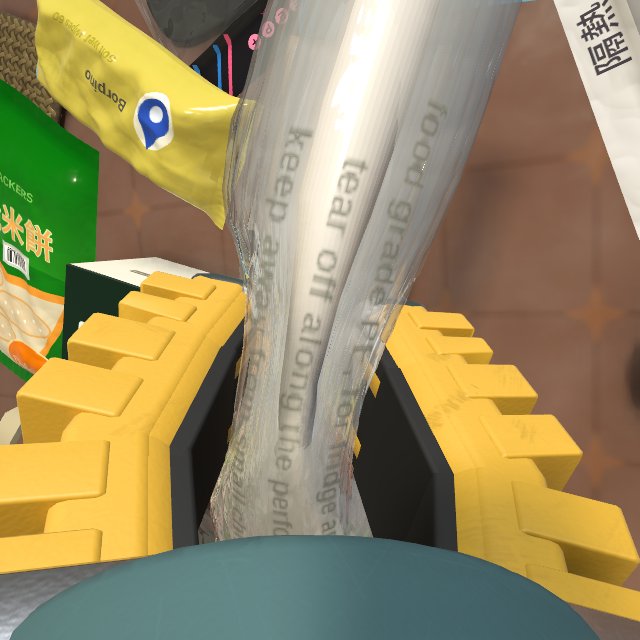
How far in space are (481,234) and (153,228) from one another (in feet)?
0.76

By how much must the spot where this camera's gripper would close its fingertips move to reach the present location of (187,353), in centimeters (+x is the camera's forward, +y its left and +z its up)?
(-2.8, 1.8, 0.6)

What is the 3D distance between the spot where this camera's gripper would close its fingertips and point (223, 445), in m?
0.02

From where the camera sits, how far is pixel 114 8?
0.38 m

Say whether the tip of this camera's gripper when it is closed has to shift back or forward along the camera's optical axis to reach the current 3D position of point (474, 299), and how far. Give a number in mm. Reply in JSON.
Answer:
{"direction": "forward", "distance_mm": 179}

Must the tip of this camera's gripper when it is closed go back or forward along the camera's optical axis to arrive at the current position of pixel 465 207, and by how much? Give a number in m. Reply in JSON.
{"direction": "forward", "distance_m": 0.174}

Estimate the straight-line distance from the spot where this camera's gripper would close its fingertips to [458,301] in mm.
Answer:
202

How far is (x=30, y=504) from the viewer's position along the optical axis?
0.06 meters

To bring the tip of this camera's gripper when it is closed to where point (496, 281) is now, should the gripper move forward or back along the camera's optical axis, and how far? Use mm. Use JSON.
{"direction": "forward", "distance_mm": 172}

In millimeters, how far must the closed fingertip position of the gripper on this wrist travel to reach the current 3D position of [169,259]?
298

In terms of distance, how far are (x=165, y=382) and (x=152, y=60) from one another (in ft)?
0.93

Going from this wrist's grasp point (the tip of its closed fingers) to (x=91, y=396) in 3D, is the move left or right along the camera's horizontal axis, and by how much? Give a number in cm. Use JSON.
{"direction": "left", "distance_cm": 2.8}

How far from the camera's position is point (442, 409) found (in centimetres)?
9.0

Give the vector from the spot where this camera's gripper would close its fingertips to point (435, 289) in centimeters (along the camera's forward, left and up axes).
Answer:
(18.8, -6.9, 2.9)

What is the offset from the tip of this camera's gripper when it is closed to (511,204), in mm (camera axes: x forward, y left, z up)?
(163, -103, 72)

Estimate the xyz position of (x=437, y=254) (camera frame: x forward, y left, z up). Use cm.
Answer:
(30.2, -6.5, 3.6)

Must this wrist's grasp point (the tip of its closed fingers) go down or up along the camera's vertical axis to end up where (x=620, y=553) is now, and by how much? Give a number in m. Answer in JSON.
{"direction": "down", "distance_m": 0.018}

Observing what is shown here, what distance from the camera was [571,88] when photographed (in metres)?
0.26

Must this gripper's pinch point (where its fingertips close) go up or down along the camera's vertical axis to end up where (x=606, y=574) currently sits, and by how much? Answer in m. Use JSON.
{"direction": "down", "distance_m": 0.022}
